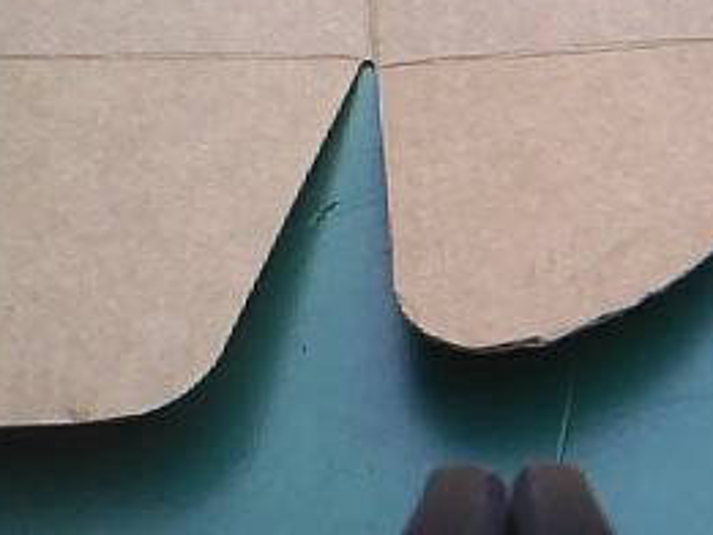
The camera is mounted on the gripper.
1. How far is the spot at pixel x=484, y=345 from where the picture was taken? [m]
0.248
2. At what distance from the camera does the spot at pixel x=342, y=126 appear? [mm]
294
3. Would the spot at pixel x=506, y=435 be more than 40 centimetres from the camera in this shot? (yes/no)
No.
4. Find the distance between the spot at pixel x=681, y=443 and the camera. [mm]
251
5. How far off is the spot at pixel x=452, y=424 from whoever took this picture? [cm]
25.8
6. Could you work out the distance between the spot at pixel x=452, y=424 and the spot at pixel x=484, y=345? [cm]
1.9
